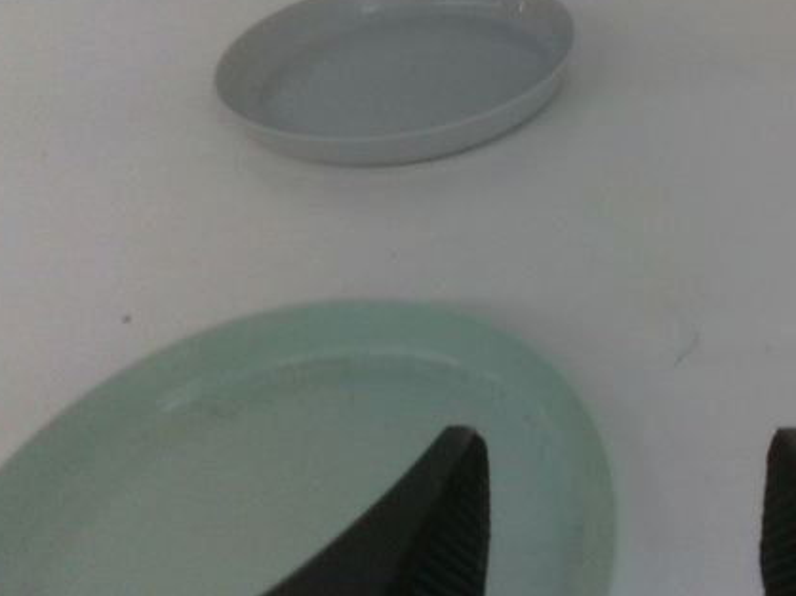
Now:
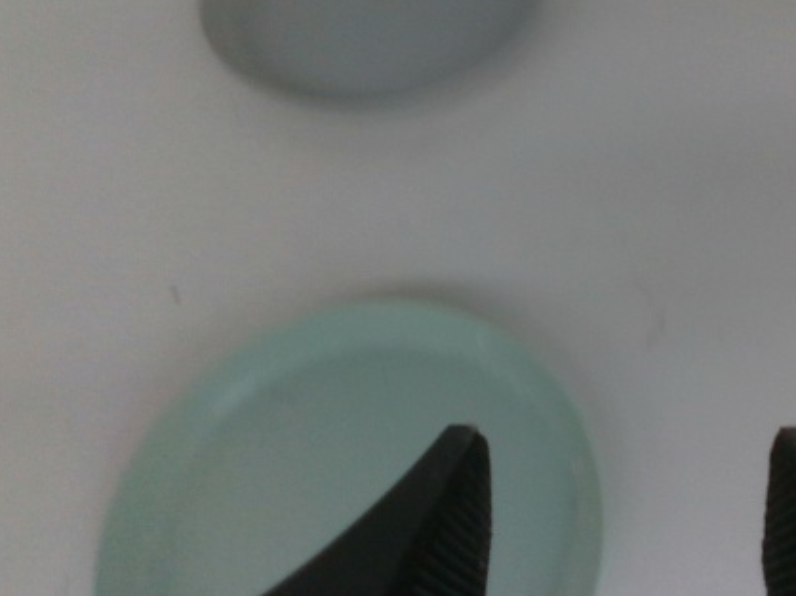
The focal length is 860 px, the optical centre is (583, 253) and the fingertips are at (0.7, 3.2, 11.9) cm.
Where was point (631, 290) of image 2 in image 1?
[655, 311]
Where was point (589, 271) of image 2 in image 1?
[607, 293]
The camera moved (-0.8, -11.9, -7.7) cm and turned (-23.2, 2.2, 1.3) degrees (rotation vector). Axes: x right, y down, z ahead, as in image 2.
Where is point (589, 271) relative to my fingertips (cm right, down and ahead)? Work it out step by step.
In image 1: (607, 293)
Lens distortion: small
Corrected for the turn = (607, 293) rotated by (23.2, -2.2, -1.3) degrees = (571, -69)
Disparity in y = -69 - 271 = -340 px
Pixels from centre = -69 - 253 = -322 px
Depth = (focal length * move down - pixels from centre * move ahead) / disparity = (860 * (-11.9) - (-322) * (-7.7)) / (-340) = (-10234 - 2479.4) / (-340) = -12713.4 / (-340) = 37.4 cm
Right of the camera = (x - centre x) * depth / focal length = (589 - 583) * 37.4 / 860 = 0.3 cm
Down from the camera = (y - centre y) * depth / focal length = (271 - 253) * 37.4 / 860 = 0.8 cm
From the fingertips = (right, down, depth) - fingertips = (0.3, 0.8, 37.4) - (0.7, 3.2, 11.9) = (-0.4, -2.4, 25.5) cm
Would closing now pinch that exact spot? no
